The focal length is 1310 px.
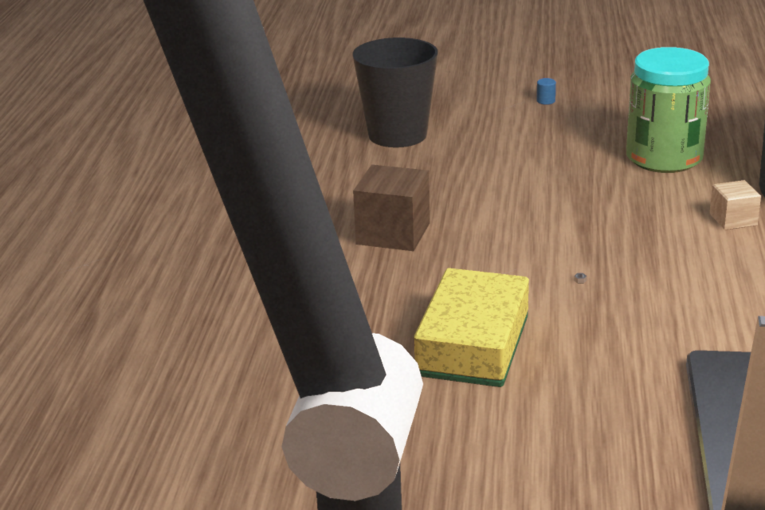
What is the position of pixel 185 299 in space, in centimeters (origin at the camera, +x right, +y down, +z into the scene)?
(-17.3, 3.9, 114.8)

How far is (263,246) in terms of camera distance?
2.003 feet

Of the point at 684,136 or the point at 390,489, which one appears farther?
the point at 684,136

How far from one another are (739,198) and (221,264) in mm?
479

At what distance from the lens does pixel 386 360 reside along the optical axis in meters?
0.67

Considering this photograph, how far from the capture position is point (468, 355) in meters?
1.01

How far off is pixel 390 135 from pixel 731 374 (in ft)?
1.71

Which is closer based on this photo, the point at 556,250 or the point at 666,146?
the point at 556,250

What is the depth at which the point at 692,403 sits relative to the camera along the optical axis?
3.212 ft

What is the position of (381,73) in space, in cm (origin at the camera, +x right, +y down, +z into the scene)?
(-0.1, -18.7, 135.3)

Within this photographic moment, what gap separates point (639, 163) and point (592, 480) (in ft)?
1.64

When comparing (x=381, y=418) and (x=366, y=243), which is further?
(x=366, y=243)

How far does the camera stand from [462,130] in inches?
56.63

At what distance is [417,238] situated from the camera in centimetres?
121.6

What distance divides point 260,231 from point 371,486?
0.14 metres

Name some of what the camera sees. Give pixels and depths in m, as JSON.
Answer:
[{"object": "sponge", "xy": [472, 327], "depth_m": 1.022}, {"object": "jar", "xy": [668, 109], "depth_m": 1.289}]

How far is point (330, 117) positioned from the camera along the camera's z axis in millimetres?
1481

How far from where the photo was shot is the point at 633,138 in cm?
132.9
